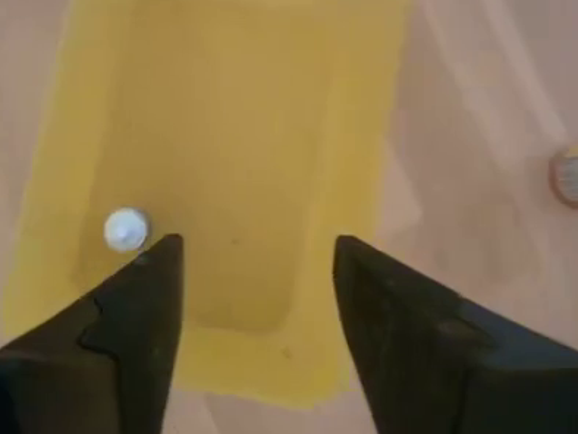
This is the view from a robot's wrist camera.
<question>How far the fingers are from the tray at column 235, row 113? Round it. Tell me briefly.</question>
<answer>Right now, the tray at column 235, row 113 is 5 in from the gripper tips.</answer>
